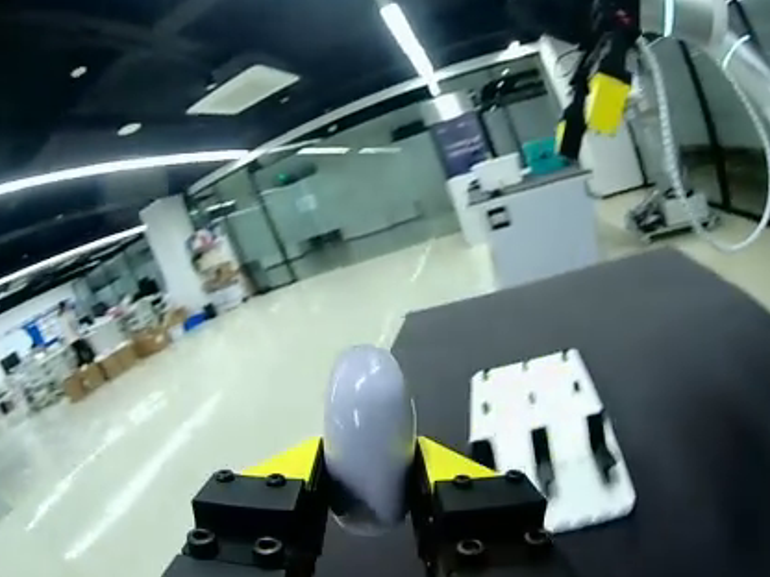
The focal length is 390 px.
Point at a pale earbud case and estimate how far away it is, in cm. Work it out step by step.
Pixel: (365, 407)
Edge pixels: (324, 432), (415, 438)
Size in pixels = √((415 − 324)² + (438 − 432)²) = 91 px
True size ≈ 2.5 cm
Distance from the camera = focal length × true size / size in pixels = 390 × 2.5 / 91 = 10.7 cm
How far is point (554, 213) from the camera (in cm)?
244.9
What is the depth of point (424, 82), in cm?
456.6
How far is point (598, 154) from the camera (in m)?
3.762
